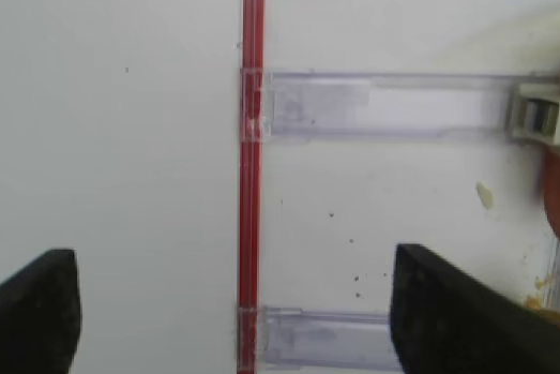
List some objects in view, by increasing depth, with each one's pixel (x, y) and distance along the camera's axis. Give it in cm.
1. clear plastic strip: [313, 105]; 27.1 cm
2. clear plastic strip: [287, 338]; 30.9 cm

